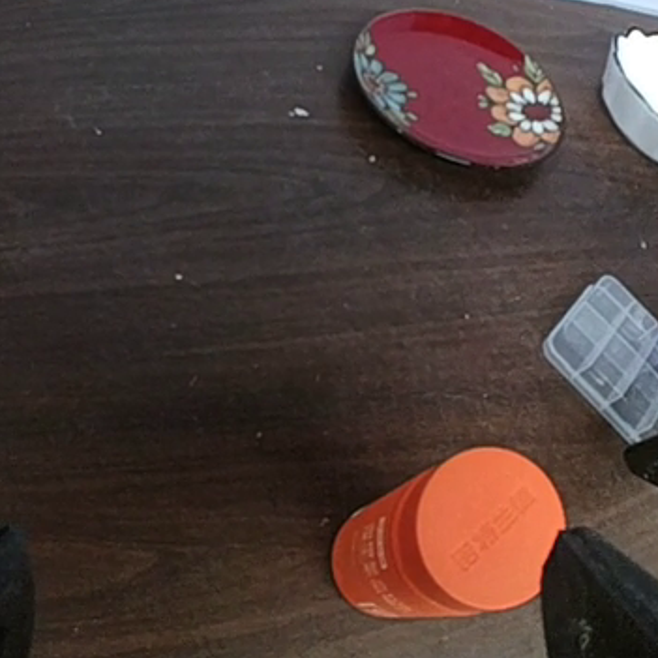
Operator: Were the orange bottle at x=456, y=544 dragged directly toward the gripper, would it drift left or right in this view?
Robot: Left
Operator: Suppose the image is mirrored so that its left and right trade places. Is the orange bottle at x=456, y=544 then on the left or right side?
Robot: Left
